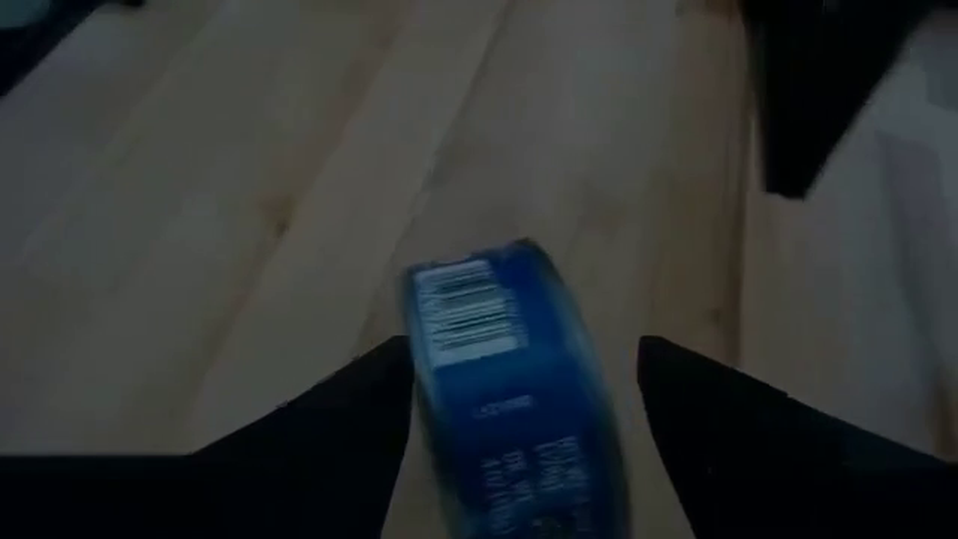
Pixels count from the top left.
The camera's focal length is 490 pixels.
The blue-labelled tin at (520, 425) lies at roughly 3.4 inches from the camera.
